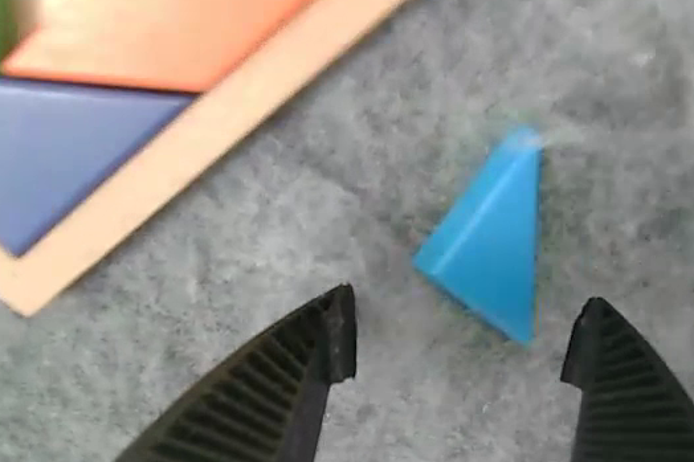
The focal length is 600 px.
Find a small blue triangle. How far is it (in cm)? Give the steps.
Position in the image: (477, 256)
Opposite edges: (433, 232), (535, 235)
Size in the image = sqrt((535 - 433)^2 + (235 - 232)^2) = 102 px
Actual size: about 2.1 cm
Distance = focal length * actual size / size in the image = 600 * 2.1 / 102 = 12.4 cm
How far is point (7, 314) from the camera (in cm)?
13.0
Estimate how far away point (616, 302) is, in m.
0.135
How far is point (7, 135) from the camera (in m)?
0.106
